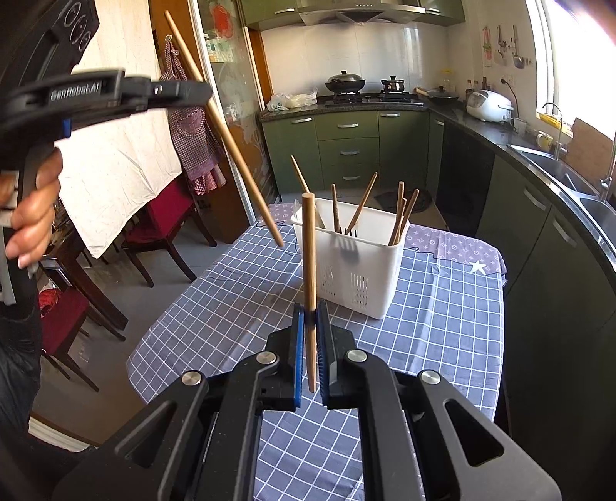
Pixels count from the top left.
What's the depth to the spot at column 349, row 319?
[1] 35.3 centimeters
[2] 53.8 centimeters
1

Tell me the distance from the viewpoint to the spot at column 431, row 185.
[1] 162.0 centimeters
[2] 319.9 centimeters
1

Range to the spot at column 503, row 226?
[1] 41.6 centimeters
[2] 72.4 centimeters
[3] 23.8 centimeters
2

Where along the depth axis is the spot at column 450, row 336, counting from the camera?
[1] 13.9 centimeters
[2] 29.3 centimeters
2

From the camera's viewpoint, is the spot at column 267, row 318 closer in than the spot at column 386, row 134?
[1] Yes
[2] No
1

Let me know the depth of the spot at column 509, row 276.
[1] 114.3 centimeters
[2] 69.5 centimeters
2

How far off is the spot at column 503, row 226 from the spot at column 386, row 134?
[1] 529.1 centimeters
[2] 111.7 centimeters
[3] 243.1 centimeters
2

